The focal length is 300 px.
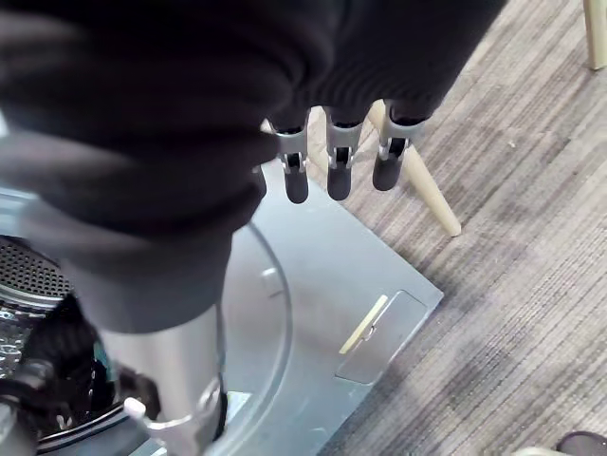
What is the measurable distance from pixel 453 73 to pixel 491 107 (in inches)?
23.08

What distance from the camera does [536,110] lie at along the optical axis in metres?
0.474

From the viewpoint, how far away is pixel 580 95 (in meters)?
0.438

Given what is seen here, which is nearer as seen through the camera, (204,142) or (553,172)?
(204,142)

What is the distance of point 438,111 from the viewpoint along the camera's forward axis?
0.614 m

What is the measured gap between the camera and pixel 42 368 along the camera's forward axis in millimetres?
282

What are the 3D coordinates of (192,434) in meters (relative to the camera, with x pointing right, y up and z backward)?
(-0.029, -0.057, -0.089)

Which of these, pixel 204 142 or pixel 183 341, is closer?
pixel 204 142

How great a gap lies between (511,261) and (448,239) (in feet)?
0.295

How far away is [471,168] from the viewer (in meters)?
0.504

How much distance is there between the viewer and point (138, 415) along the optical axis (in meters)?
0.082

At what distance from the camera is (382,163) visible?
0.501 ft

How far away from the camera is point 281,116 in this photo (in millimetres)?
116

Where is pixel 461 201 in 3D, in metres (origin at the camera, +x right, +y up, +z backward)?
(0.279, 0.066, -0.489)

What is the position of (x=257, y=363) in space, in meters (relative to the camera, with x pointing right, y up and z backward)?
(-0.031, -0.119, -0.296)

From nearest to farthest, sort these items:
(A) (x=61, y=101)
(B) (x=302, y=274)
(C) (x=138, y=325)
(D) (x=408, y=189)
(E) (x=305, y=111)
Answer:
1. (A) (x=61, y=101)
2. (C) (x=138, y=325)
3. (E) (x=305, y=111)
4. (B) (x=302, y=274)
5. (D) (x=408, y=189)

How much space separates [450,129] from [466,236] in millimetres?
236

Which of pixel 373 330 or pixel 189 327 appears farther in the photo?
pixel 373 330

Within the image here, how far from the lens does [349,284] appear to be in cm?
30.5

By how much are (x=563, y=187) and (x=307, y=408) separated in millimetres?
443

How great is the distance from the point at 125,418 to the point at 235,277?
20.3 centimetres

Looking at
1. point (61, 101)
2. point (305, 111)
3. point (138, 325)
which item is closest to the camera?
point (61, 101)
